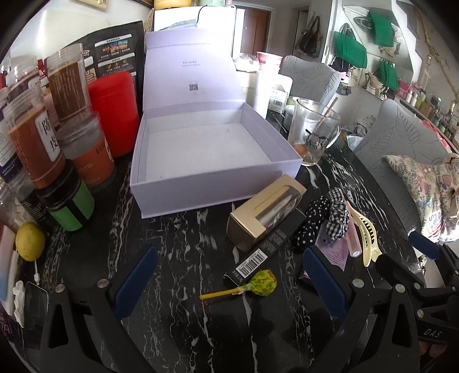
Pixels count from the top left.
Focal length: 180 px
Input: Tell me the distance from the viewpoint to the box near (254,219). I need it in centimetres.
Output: Close to 16.7 centimeters.
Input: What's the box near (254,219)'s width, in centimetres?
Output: Somewhere near 4.0 centimeters.
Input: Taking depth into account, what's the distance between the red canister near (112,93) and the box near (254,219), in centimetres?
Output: Around 27.7 centimeters.
